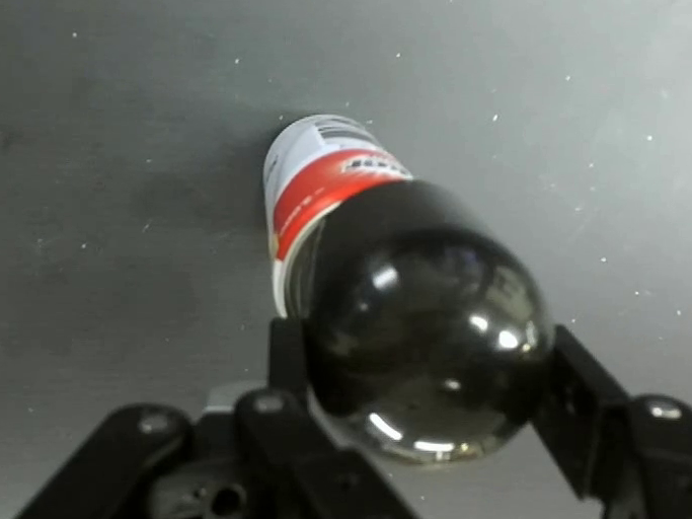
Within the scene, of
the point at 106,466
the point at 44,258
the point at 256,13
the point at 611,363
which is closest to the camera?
the point at 106,466

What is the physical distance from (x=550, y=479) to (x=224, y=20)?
0.281 meters

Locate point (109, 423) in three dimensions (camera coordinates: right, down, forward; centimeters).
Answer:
(-3.7, 2.6, 11.2)

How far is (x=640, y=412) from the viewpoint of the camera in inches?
4.98

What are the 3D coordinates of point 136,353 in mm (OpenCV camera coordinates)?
(-99, 44, 344)

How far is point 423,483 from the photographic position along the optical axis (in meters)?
0.387

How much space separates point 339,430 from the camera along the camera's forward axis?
0.158 meters

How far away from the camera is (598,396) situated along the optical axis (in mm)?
135

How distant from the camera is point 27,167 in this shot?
309 mm

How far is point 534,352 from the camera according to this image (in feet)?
0.496

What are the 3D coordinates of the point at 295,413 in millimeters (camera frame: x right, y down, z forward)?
(-8, 25, 120)

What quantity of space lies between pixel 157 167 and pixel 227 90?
0.147 feet

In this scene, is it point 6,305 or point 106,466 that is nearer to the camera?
point 106,466

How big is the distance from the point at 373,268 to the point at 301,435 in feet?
0.156

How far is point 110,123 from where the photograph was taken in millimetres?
308

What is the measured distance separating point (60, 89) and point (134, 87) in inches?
1.19

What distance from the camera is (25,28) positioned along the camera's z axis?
291 millimetres

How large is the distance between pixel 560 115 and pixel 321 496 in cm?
27.5

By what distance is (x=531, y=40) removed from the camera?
1.052ft

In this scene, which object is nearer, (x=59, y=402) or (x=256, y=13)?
(x=256, y=13)

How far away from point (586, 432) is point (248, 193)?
215 mm

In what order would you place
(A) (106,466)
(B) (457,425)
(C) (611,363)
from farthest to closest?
(C) (611,363) → (B) (457,425) → (A) (106,466)

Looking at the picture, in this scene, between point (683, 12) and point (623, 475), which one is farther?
point (683, 12)
